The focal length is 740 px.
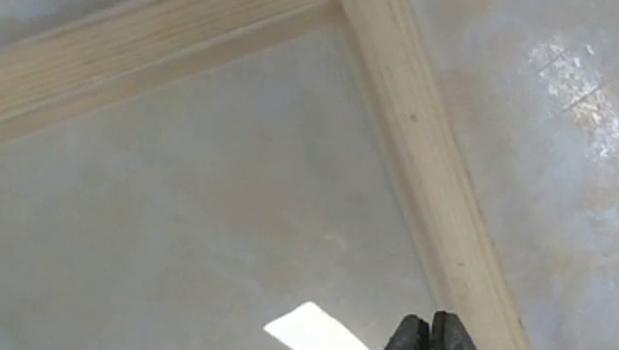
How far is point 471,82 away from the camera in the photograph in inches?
7.62

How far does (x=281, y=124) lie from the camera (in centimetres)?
20.3

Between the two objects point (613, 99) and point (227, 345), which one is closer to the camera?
point (613, 99)

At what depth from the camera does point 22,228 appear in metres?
0.219

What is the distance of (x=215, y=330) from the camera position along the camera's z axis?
0.704 ft

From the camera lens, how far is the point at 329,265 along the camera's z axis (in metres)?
0.207

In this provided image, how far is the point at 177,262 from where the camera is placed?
21.3cm

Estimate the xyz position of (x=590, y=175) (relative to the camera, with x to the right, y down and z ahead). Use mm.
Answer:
(77, 0, 192)

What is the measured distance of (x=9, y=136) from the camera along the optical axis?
0.708 ft

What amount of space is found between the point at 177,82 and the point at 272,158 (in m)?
0.032

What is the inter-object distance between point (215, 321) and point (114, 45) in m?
0.079

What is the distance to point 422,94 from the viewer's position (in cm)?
19.5

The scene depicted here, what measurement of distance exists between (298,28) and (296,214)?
5.0 centimetres

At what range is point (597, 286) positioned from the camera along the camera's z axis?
195 millimetres

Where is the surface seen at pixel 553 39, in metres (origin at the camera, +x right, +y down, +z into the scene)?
(0.064, -0.036, 0.189)

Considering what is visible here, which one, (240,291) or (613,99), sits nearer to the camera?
(613,99)

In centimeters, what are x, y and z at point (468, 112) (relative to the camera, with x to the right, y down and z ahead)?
(4.3, -1.7, 19.5)

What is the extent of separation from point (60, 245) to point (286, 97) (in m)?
0.076

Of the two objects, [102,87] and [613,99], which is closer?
[613,99]

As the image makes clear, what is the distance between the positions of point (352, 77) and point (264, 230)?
4.8 centimetres

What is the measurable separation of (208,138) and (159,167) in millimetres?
16
